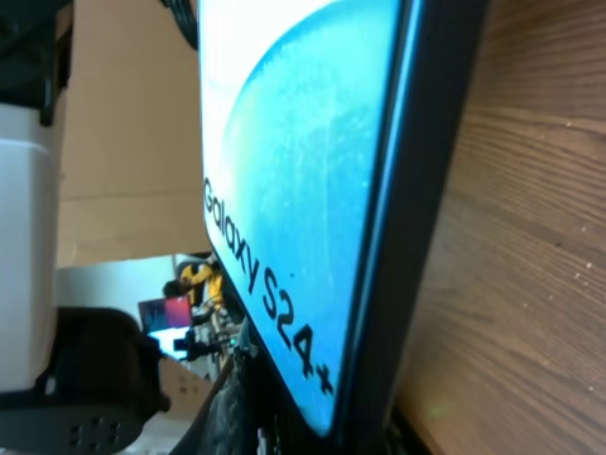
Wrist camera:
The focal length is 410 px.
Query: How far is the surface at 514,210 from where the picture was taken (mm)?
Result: 308 millimetres
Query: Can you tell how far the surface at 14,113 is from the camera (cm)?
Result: 16.7 centimetres
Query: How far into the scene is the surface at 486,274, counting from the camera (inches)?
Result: 13.5 inches
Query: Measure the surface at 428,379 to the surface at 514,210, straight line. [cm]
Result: 22.0 centimetres
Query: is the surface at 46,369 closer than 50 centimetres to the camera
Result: yes
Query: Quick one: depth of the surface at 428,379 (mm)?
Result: 442 millimetres
